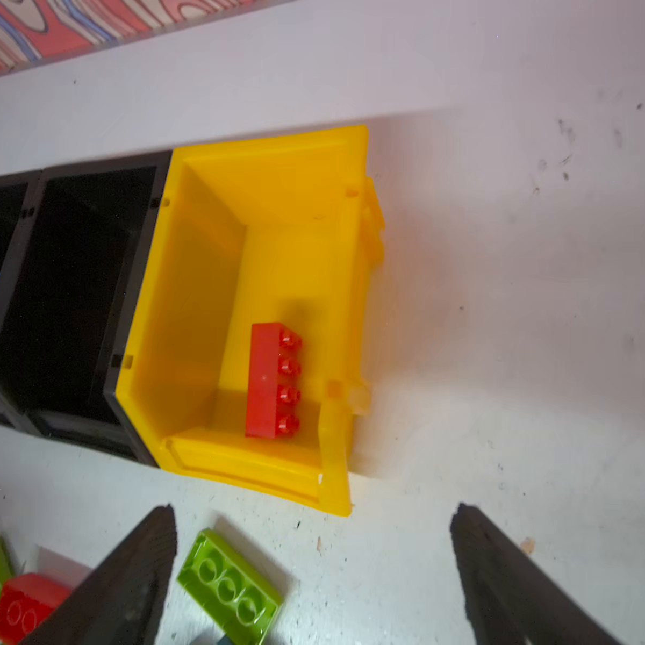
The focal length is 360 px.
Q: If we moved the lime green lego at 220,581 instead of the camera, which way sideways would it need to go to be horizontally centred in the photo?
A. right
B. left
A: A
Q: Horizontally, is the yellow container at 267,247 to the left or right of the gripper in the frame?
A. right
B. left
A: B
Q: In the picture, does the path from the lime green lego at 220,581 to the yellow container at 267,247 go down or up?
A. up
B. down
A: A
